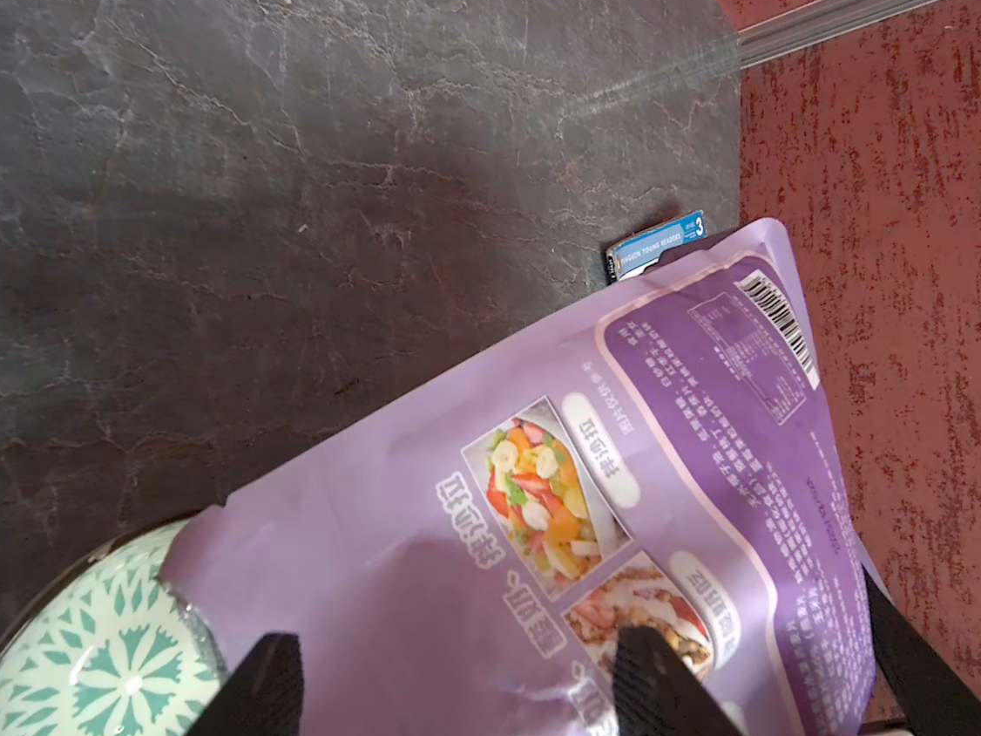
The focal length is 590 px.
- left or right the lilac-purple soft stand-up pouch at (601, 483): Right.
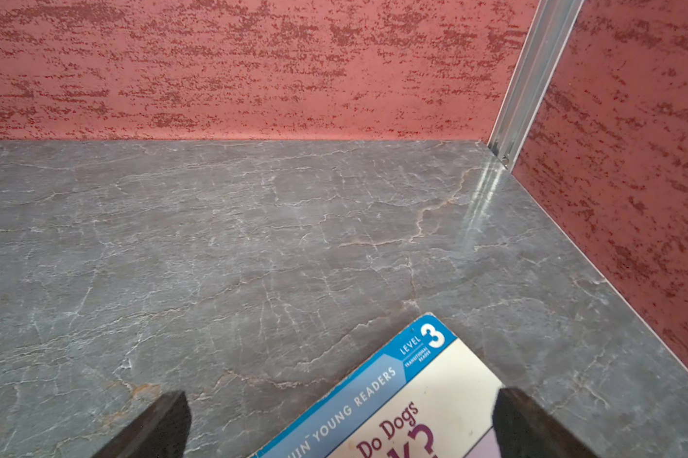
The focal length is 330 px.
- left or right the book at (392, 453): Right.
